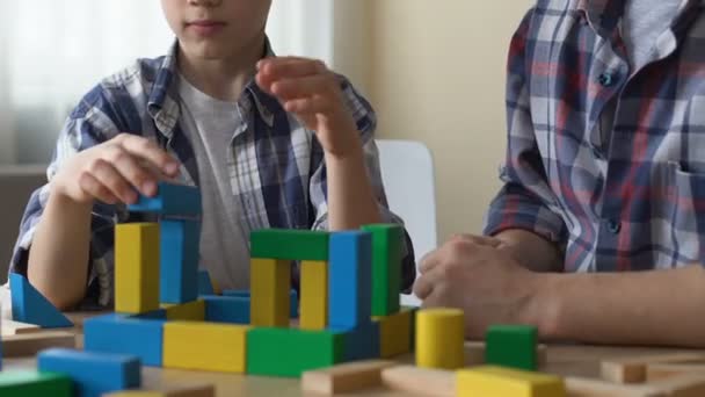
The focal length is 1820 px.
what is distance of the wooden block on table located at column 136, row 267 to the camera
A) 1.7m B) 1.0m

A

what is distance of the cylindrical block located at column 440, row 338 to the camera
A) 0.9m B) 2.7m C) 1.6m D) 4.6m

C

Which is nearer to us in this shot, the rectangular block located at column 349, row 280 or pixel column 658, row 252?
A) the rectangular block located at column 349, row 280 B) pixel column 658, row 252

A

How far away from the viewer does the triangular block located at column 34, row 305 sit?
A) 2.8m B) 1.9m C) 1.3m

B

